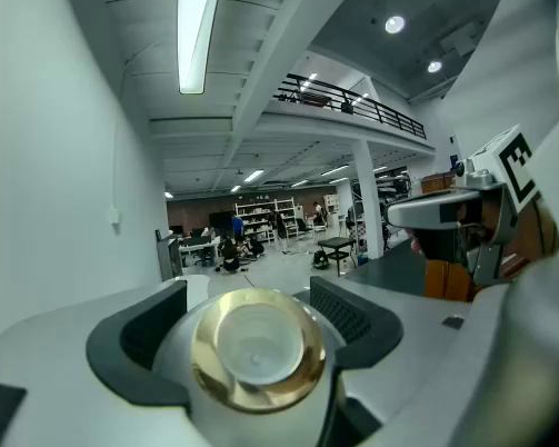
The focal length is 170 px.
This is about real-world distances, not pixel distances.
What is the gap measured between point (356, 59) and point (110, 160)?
596.2 cm

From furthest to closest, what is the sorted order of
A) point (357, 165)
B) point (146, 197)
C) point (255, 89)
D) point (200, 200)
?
1. point (200, 200)
2. point (357, 165)
3. point (146, 197)
4. point (255, 89)

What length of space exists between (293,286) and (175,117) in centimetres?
347.3

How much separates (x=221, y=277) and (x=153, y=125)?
360.2cm

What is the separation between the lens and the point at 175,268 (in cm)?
199.1

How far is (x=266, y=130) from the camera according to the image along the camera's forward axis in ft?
6.993

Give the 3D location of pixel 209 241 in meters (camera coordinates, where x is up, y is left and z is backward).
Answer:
(-0.582, 2.056, -4.716)

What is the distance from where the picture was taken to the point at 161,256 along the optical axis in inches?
66.88

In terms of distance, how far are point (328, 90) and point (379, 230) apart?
10.376 ft

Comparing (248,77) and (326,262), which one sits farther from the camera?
(326,262)

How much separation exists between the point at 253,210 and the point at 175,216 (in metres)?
2.873

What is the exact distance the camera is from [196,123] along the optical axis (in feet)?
5.828

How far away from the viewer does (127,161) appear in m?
0.931

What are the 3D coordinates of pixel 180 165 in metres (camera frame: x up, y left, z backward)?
(1.320, 2.249, -3.268)

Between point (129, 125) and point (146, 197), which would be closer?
point (129, 125)

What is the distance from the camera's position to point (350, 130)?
292.6 centimetres

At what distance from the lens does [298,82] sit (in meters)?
2.614

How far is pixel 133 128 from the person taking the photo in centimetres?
101.5

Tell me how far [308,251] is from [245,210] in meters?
2.606

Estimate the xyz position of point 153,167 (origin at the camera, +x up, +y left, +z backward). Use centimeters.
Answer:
(72.4, 165.7, -176.5)

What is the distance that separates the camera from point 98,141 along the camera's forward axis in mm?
521

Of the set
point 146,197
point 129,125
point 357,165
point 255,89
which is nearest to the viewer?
point 129,125

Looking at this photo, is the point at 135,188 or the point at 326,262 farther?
the point at 326,262
